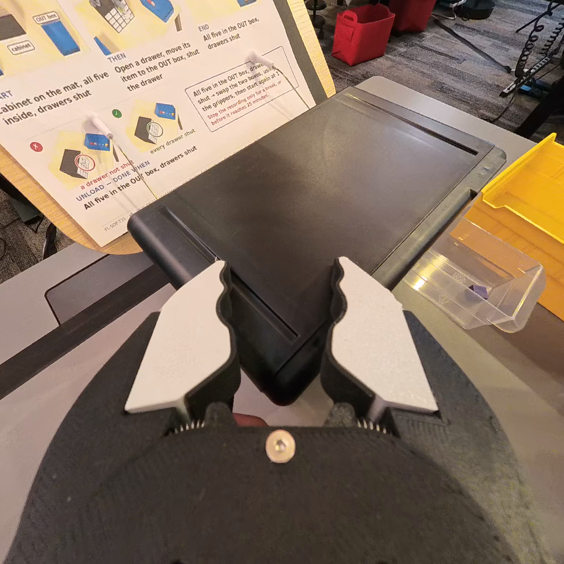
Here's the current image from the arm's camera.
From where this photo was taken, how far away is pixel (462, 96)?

Estimated at 191.1 cm.

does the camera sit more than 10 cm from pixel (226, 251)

Yes.

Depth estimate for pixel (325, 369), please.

Roughly 7.3 cm from the viewpoint.

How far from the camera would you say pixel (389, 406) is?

Approximately 6.0 cm.

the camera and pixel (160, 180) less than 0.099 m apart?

No.

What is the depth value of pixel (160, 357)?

Roughly 7.2 cm.

